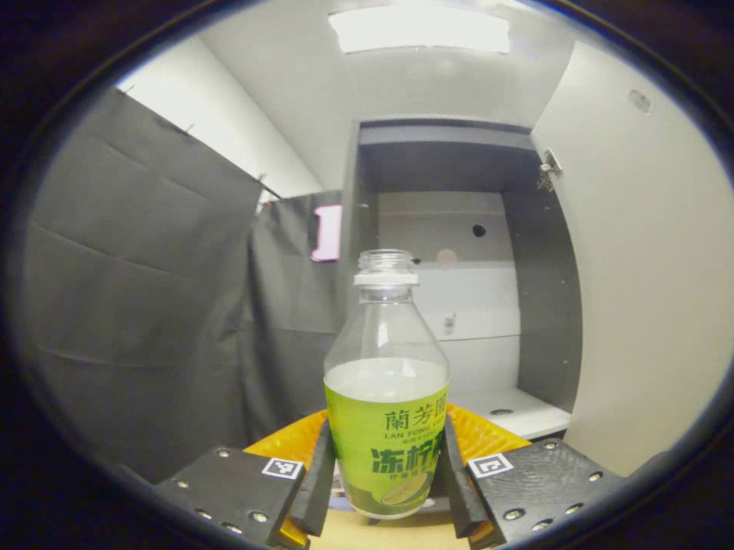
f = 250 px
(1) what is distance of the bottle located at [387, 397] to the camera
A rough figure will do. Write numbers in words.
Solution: nine centimetres
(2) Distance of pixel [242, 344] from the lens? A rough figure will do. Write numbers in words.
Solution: sixty-nine centimetres
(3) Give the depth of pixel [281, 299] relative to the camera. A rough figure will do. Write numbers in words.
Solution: seventy-five centimetres
